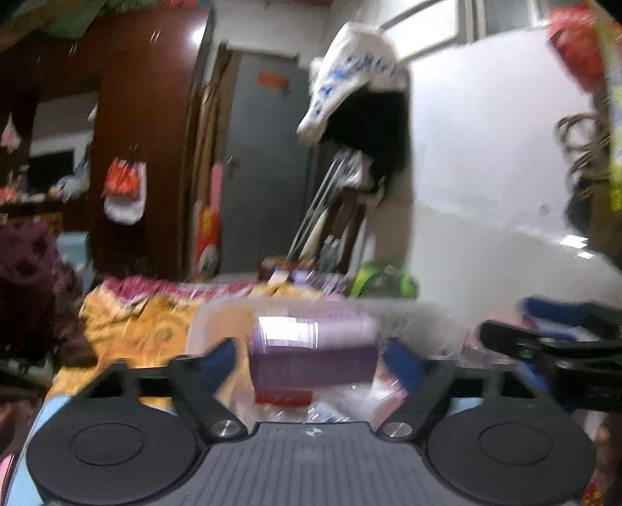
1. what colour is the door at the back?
The door is grey.
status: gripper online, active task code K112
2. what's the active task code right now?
The active task code is K112.
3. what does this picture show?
A gripper holds a shiny purple object in front of a clear plastic container in a cluttered room with a wooden cupboard and a grey door.
4. In this picture, how far from the camera is the orange patterned cloth at (148,323)?
82.7 cm
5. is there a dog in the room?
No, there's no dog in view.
